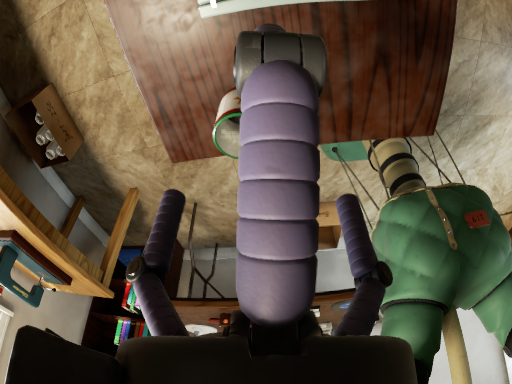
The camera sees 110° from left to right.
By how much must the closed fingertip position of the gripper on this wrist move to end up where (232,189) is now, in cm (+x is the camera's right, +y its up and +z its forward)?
(-15.3, -0.1, 155.5)

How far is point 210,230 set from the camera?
6.646 ft

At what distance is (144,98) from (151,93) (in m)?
0.018

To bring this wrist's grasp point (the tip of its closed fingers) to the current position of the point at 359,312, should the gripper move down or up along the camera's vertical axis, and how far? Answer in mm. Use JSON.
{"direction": "down", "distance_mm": 65}

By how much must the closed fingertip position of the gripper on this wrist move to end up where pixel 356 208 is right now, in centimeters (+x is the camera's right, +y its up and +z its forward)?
(5.1, -2.6, 0.8)

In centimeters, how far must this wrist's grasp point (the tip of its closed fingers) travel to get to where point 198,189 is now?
160.4

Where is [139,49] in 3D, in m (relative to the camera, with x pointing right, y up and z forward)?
(-0.183, 0.224, 0.350)

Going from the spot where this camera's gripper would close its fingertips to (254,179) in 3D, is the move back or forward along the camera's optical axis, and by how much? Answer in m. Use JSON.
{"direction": "back", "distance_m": 0.089}

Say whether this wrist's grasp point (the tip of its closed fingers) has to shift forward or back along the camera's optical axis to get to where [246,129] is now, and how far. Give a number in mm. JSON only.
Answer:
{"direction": "back", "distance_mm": 88}

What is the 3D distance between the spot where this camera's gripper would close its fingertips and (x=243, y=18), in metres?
0.300

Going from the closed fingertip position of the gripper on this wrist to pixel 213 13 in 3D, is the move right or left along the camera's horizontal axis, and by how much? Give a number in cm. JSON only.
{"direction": "left", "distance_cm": 4.9}

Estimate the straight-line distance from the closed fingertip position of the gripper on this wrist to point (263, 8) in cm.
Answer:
30.0

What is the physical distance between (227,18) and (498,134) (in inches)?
75.88

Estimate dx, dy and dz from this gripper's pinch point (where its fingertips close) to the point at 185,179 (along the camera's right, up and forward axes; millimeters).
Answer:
(-444, 61, 1495)

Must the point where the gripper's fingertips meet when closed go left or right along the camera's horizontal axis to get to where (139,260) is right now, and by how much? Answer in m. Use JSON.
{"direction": "left", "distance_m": 0.059}

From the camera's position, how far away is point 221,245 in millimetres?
2184

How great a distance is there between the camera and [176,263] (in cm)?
205.1

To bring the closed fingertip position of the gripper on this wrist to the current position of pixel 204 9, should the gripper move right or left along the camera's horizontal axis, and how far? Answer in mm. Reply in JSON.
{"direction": "left", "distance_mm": 58}

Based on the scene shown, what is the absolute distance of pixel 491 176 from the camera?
1.528m

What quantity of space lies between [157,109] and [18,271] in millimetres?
1616
